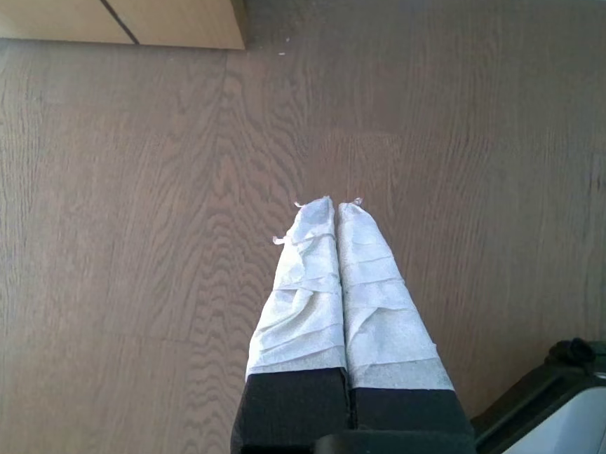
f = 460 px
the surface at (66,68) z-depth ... 70.0 centimetres
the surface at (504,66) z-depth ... 69.9 centimetres
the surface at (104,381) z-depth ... 65.7 centimetres
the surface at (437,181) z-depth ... 68.4 centimetres
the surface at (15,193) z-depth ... 68.3 centimetres
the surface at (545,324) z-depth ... 66.4 centimetres
